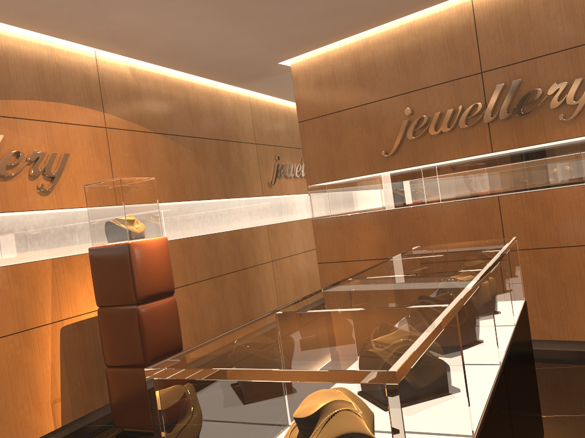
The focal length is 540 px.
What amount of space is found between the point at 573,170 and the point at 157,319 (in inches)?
145

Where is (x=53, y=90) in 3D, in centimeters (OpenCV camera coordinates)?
(-205, -111, 465)

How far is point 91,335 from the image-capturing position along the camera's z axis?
4.69 m

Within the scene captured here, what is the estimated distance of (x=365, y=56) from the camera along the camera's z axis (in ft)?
18.9

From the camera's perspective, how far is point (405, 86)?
18.1 ft

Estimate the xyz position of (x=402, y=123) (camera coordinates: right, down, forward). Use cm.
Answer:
(111, -97, 551)

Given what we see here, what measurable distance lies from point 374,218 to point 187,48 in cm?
260

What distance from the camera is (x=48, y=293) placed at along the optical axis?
4366mm

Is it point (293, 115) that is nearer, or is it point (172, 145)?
point (172, 145)

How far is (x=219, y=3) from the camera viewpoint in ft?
14.5

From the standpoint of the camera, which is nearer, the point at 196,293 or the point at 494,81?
the point at 494,81

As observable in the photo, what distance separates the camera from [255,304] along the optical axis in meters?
7.09

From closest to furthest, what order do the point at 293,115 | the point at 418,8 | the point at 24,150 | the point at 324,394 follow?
1. the point at 324,394
2. the point at 24,150
3. the point at 418,8
4. the point at 293,115

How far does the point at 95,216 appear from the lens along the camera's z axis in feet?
14.1

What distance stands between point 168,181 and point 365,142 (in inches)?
85.0

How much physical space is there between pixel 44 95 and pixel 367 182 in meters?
3.25

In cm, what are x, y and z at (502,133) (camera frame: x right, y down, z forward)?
(192, -78, 498)

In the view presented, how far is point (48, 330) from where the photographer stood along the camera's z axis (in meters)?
4.32

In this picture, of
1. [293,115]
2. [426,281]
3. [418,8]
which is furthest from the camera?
[293,115]

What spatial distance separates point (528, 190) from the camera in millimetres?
4887

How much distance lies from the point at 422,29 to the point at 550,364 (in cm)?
330

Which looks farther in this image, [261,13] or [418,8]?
[418,8]

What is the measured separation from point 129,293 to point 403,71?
3.43 m
